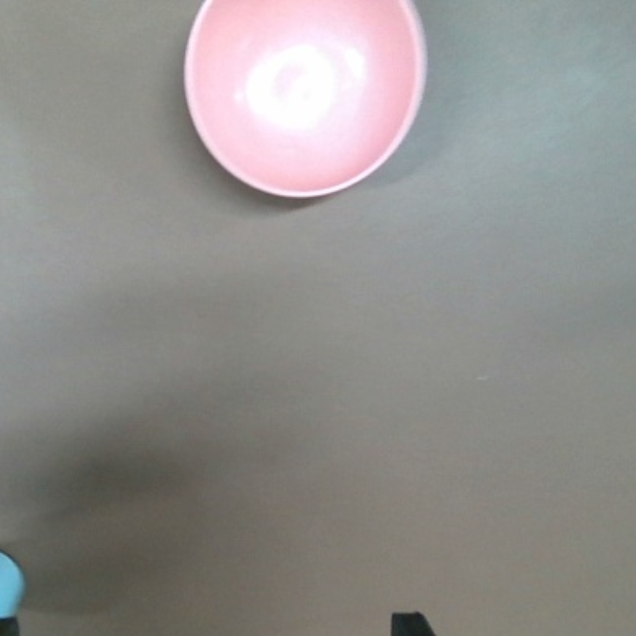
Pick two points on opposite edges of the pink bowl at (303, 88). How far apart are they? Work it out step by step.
True span ~ 13.2 cm
Opposite edges: (187, 98), (420, 98)
Apparent span = 420 - 187 = 233 px
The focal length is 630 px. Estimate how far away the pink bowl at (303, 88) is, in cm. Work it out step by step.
Depth = focal length * true span / apparent span = 630 * 13.2 / 233 = 35.7 cm
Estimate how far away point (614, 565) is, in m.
0.483
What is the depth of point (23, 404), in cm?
47.5
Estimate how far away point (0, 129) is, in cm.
42.1
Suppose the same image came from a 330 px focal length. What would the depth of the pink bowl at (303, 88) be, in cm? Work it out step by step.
Depth = focal length * true span / apparent span = 330 * 13.2 / 233 = 18.7 cm
